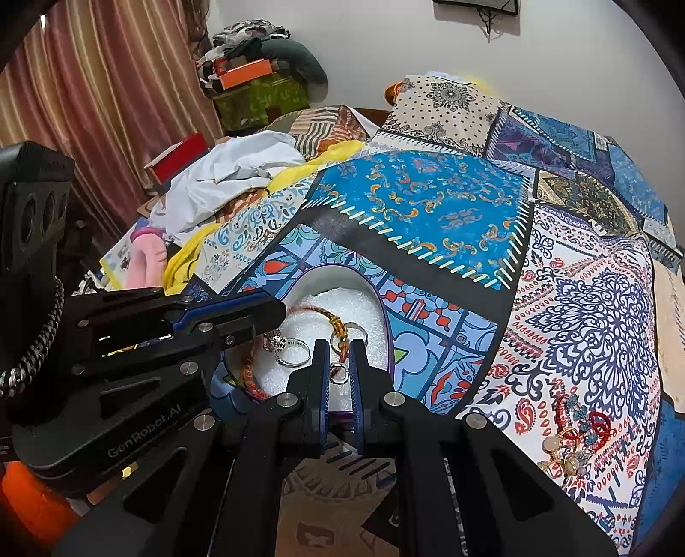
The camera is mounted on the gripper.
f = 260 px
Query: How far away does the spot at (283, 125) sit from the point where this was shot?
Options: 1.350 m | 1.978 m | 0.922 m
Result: 0.922 m
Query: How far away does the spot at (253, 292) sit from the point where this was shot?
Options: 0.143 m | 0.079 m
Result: 0.143 m
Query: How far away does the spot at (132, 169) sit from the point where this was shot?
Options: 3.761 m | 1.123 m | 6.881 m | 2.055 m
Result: 1.123 m
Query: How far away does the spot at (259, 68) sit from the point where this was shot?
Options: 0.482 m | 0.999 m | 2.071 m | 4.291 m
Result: 0.999 m
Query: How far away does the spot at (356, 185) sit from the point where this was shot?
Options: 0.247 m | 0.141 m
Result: 0.247 m
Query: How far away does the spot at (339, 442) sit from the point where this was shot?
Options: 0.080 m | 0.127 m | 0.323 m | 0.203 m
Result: 0.127 m
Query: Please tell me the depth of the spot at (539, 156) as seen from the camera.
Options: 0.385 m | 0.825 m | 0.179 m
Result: 0.385 m
